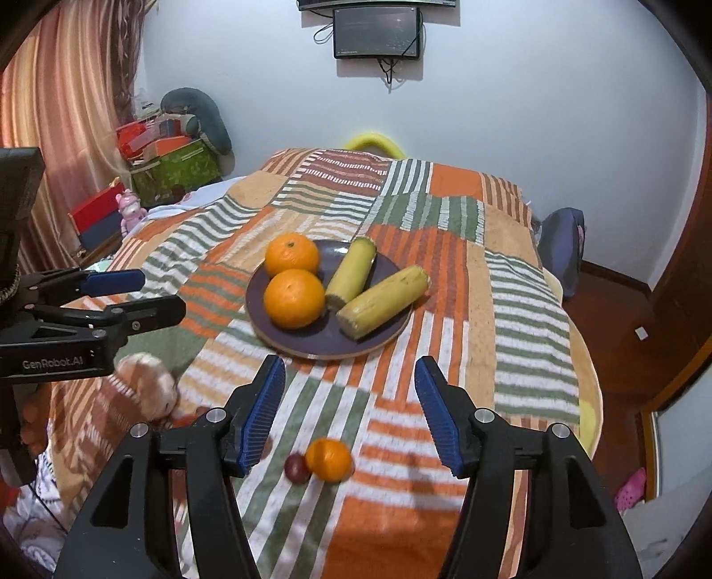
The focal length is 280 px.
Q: For a grab at the centre of this view, which way should the robot correct to get the patchwork striped cloth located at 490,320, left or right?
A: right
Q: If the camera swivels sideways, in which direction, right or left, does the green box located at 191,165 get centred before it is lost?
A: left
